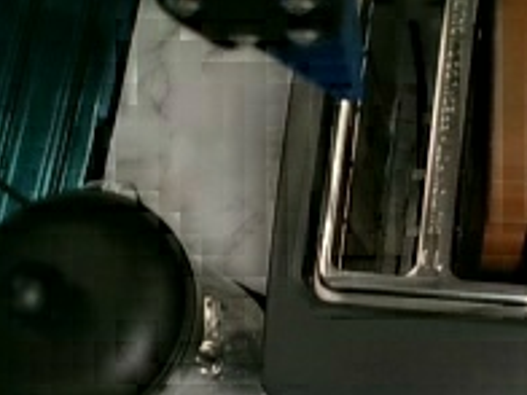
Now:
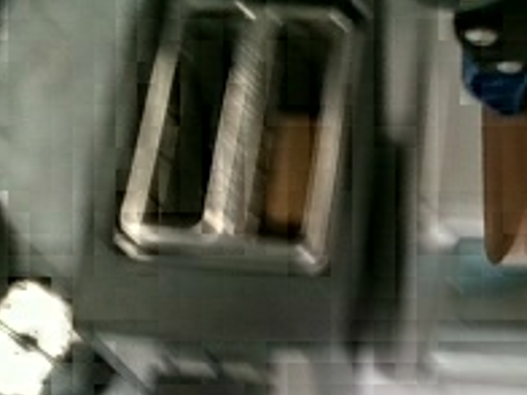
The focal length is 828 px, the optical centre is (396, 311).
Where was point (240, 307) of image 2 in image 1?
[464, 373]
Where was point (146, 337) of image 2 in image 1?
out of view
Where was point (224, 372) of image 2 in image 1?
out of view
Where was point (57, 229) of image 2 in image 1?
[227, 222]
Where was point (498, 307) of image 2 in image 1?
out of view
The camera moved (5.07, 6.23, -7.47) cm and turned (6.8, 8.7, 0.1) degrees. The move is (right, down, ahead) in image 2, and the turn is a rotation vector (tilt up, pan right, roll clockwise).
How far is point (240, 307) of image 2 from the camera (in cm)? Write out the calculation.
Match in image 1: (464, 373)
Lens distortion: small
Corrected for the turn = (464, 373) rotated by (-6.8, -8.7, -0.1) degrees = (338, 473)
Disparity in y = 473 − 307 = 166 px
Pixels from centre = 473 − 311 = 162 px
Depth = (focal length × move down − pixels from centre × move ahead) / disparity = (828 × 6.23 − 162 × (-7.47)) / 166 = (5158.44 − (-1210.14)) / 166 = 6368.58 / 166 = 38.4 cm
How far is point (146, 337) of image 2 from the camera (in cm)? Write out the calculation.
Match in image 1: out of view, so can't triangulate
Estimated depth ≈ 37.8 cm
